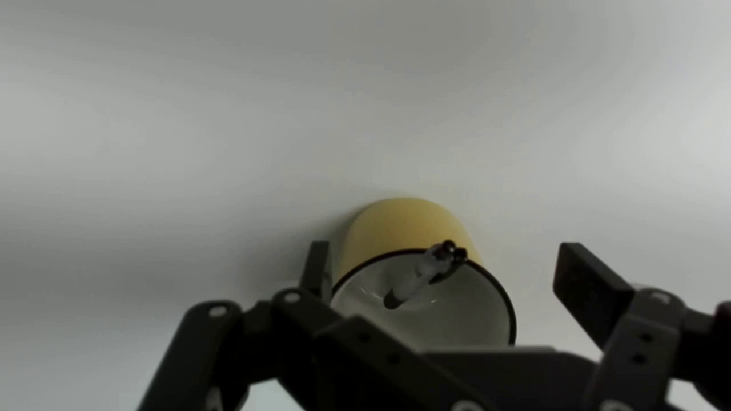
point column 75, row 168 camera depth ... 10.3 inches
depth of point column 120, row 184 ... 10.5 inches
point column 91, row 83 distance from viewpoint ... 9.5 inches
